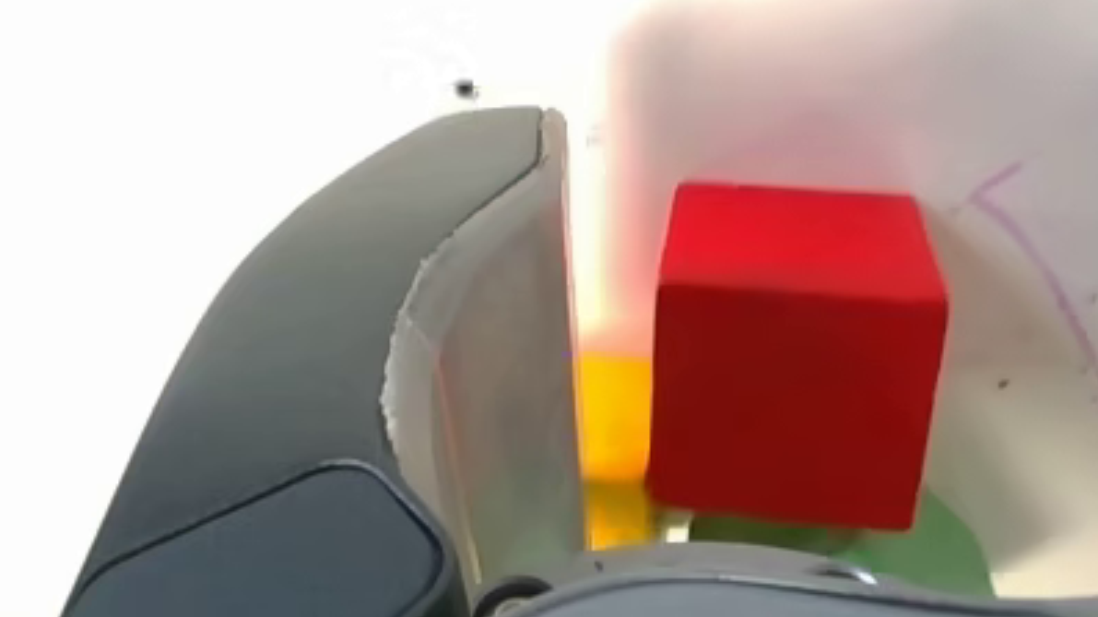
(1) Which is farther from the spot the photo was taken from, the red cube at (797, 350) or the yellow cube at (612, 419)?
Solution: the yellow cube
(2) Judging by the image, how wide do you think the red cube at (797, 350) is? Roughly is fine. Say it as you would aloud.
Solution: four centimetres
